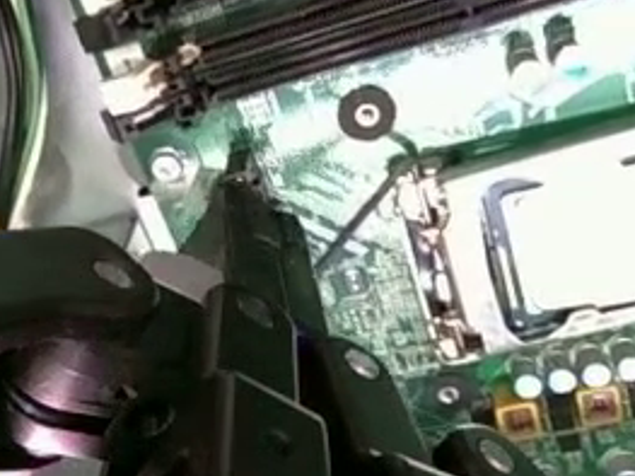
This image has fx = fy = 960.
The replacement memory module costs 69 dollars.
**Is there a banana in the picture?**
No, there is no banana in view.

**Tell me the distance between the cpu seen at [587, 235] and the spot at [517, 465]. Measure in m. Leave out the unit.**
0.085

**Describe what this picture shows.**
A black gripper reaches over a green computer motherboard, with a processor socket on the right and long dark memory slots along the top.

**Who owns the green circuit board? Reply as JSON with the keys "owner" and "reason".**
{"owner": null, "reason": "The photo can't show who owns the board."}

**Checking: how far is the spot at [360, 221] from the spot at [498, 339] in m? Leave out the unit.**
0.041

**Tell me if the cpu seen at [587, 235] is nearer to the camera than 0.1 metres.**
no

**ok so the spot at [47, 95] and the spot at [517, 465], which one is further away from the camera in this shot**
spot at [47, 95]

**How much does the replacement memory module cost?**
69 dollars

